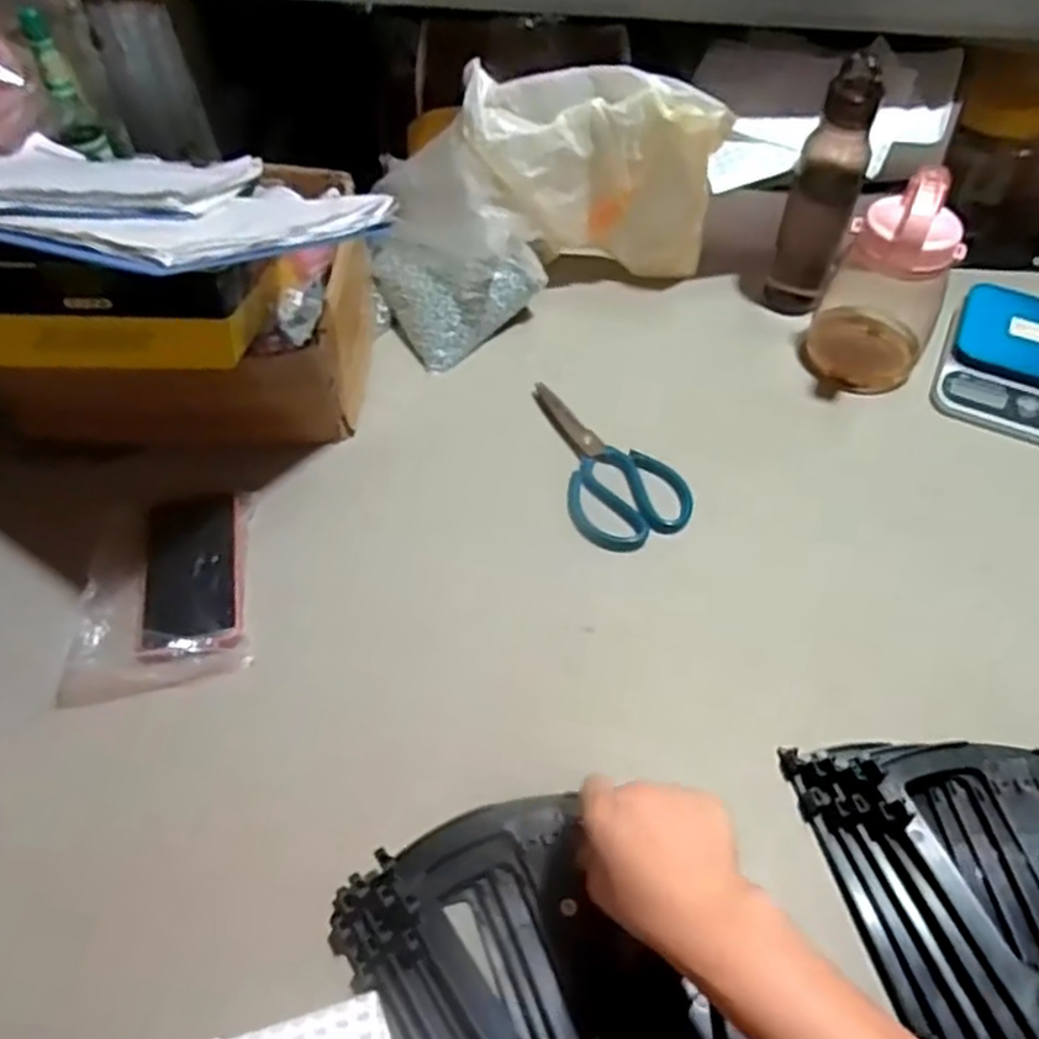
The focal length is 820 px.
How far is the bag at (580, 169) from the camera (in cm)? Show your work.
Opposite edges: (459, 120), (733, 120)
Real size ≈ 29.1 cm
Apparent size = 733 − 459 = 274 px
Depth = focal length × real size / apparent size = 820 × 29.1 / 274 = 87.1 cm
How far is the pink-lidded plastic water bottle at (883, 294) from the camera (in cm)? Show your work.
Opposite edges: (941, 166), (842, 391)
Real size ≈ 23.9 cm
Apparent size = √((941 − 842)² + (391 − 166)²) = 246 px
Depth = focal length × real size / apparent size = 820 × 23.9 / 246 = 79.7 cm
